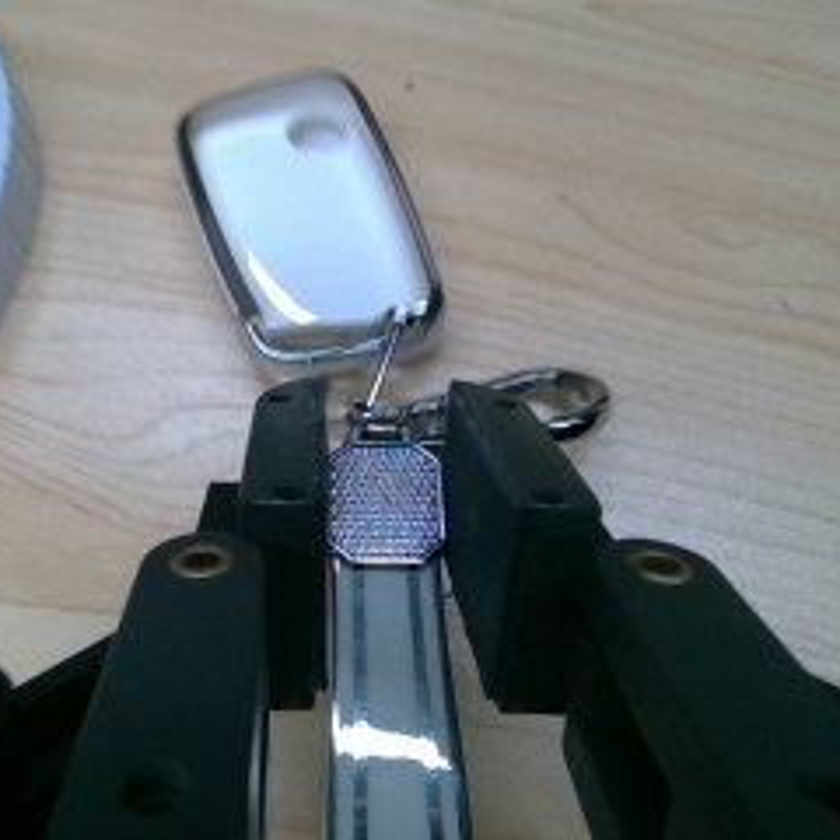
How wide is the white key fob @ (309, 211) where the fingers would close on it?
I'd put it at 4.0 cm.
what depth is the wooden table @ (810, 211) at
The camera is 15.6 cm from the wooden table @ (810, 211).
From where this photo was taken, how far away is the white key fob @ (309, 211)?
Roughly 14.7 cm from the viewpoint.
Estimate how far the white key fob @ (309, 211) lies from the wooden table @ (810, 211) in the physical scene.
Somewhere around 10.4 cm.
